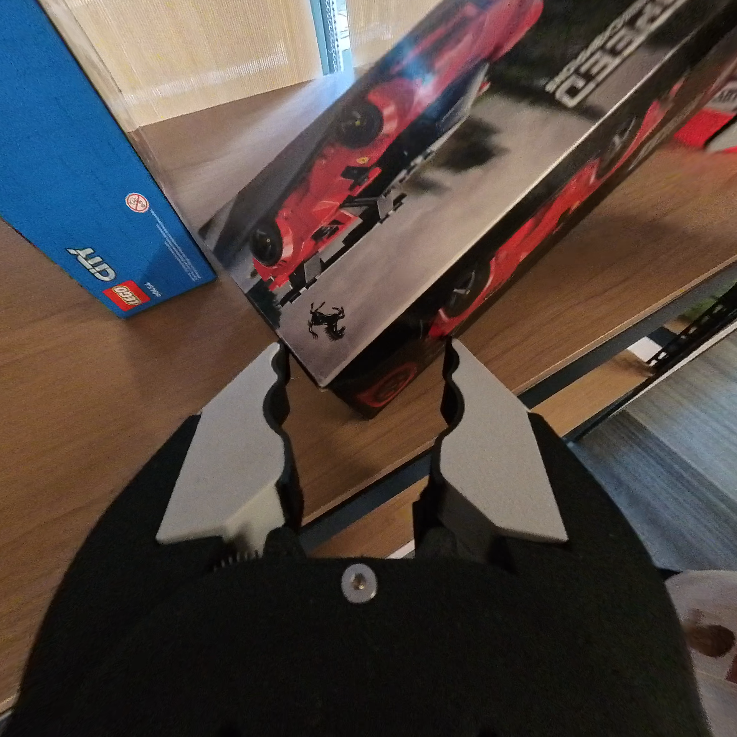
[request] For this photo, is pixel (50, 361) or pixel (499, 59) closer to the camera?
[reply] Pixel (499, 59).
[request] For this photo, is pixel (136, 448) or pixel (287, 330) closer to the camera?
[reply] Pixel (287, 330).
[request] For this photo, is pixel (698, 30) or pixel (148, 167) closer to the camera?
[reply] Pixel (698, 30).
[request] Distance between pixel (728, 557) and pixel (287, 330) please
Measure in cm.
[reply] 170.3 cm.
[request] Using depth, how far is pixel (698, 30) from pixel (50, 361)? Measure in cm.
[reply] 37.4 cm.
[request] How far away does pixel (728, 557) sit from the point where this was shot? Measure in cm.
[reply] 105.7 cm.
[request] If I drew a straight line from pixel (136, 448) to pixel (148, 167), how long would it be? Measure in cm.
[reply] 16.0 cm.
